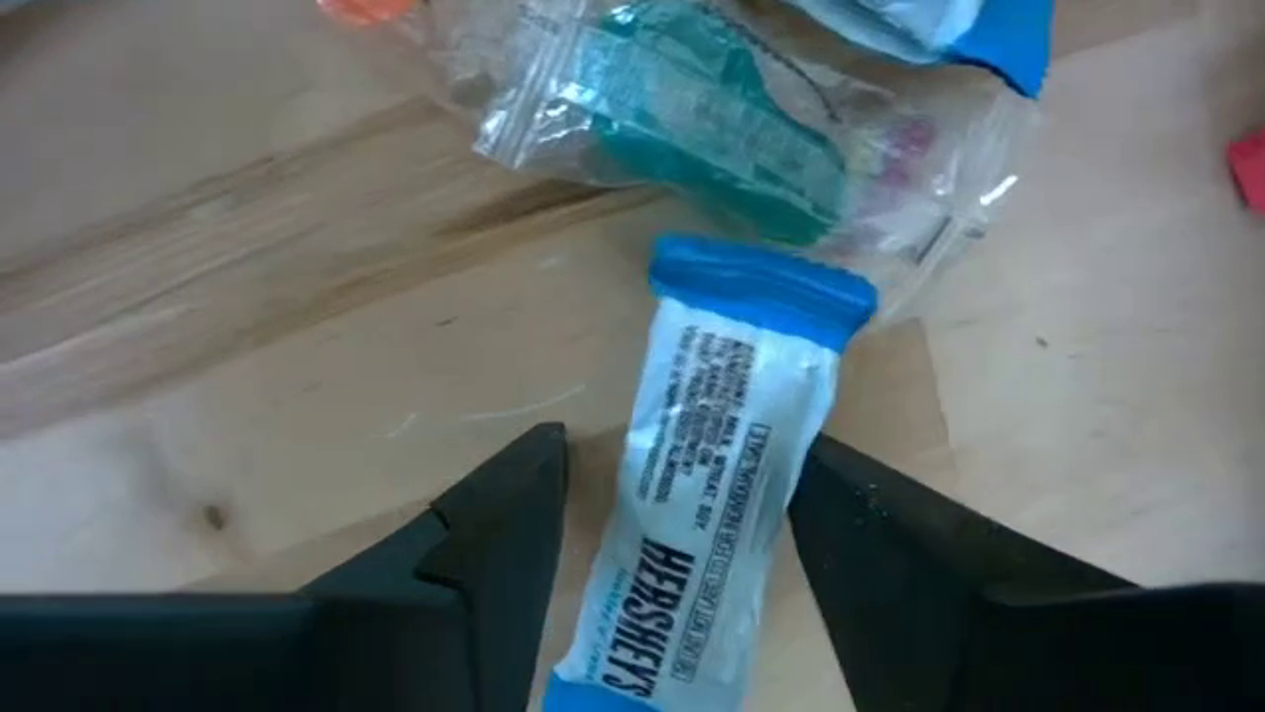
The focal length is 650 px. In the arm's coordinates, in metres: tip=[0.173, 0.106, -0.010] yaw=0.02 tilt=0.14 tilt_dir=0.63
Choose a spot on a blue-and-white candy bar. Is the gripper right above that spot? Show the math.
Blue-and-white candy bar: pixel (710, 485)
Going straight down, the gripper lands at: (690, 460)
Gap right in the picture ≈ -0.001 m
Gap up in the picture ≈ 0.004 m
Picture right, in the arm's axes = (cos(yaw), sin(yaw)) = (cos(0.02), sin(0.02)) = (1.000, 0.020)
Picture up, in the arm's axes = (-sin(yaw), cos(yaw)) = (-0.020, 1.000)
Move = gap right × picture right + gap up × picture up = -0.001 × (1.000, 0.020) + 0.004 × (-0.020, 1.000) = (-0.001, 0.004) m
Target = tip + move = (0.173, 0.106) + (-0.001, 0.004) = (0.172, 0.110) m
Length of the move = √((-0.001)² + 0.004²) = 0.004 m
Lined up (within 0.02 m)? 0.004 < 0.02, so yes
